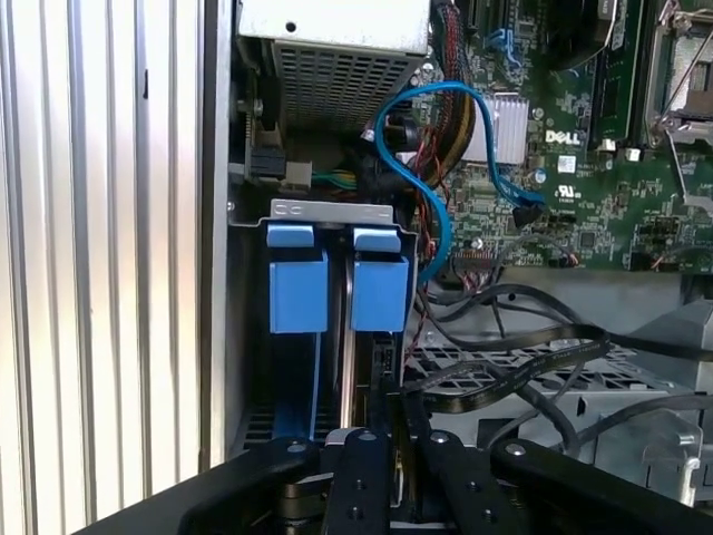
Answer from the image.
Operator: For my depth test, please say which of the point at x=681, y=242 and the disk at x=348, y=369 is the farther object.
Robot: point at x=681, y=242
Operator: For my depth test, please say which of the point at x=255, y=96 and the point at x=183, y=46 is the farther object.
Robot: point at x=183, y=46
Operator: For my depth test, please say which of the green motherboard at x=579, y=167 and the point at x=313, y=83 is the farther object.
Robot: green motherboard at x=579, y=167
